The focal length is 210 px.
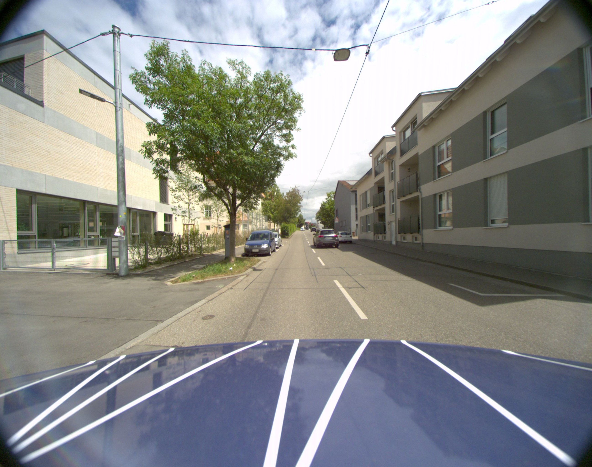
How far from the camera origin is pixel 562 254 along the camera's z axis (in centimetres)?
639

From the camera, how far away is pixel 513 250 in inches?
309

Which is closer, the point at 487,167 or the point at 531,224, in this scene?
the point at 531,224

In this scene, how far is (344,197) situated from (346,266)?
1547 inches

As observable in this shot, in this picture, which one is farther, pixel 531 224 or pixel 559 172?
pixel 531 224

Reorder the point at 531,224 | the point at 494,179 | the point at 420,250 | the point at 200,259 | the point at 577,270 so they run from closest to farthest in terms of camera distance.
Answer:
the point at 577,270 < the point at 531,224 < the point at 494,179 < the point at 200,259 < the point at 420,250

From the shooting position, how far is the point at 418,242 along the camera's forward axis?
14800mm

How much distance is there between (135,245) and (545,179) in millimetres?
14563

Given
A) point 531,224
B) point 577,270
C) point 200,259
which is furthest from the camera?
point 200,259

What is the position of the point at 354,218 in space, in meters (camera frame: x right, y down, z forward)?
(11.23, -3.49, 40.71)

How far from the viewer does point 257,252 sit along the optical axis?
13341 mm

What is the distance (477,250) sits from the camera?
9498mm

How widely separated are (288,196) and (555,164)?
34.3 meters

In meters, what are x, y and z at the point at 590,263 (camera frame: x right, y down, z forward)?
(8.15, 0.77, 5.78)

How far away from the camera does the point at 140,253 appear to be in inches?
325

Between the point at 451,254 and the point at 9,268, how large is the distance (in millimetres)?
20891

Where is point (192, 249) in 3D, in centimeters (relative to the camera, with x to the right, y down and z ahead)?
(-602, 79, 1193)

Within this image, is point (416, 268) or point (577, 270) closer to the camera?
point (577, 270)

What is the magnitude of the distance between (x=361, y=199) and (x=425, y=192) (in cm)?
1479

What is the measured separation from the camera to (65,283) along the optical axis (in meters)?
7.02

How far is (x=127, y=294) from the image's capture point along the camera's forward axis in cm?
581

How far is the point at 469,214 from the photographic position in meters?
9.84

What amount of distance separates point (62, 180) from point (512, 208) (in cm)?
2122
